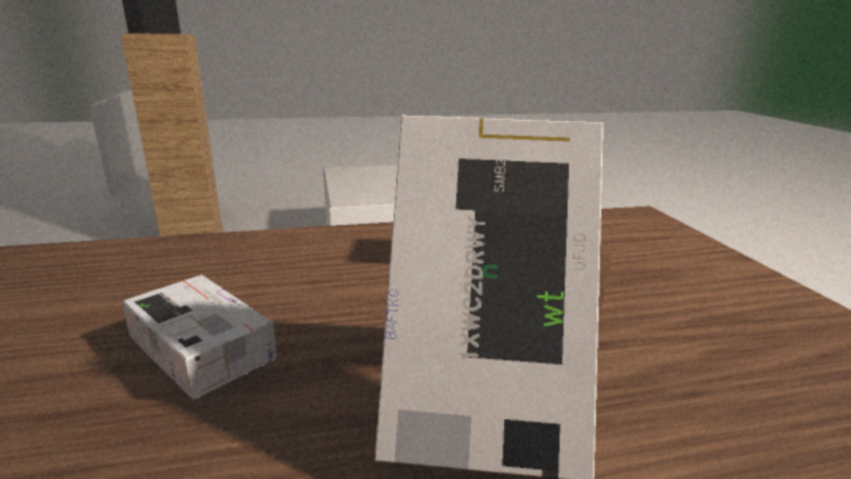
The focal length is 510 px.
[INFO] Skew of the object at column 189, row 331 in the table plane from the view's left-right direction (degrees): 42
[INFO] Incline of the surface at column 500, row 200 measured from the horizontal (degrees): 60
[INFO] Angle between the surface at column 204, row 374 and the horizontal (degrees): 90
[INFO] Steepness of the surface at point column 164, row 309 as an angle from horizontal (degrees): 0
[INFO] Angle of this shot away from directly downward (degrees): 67
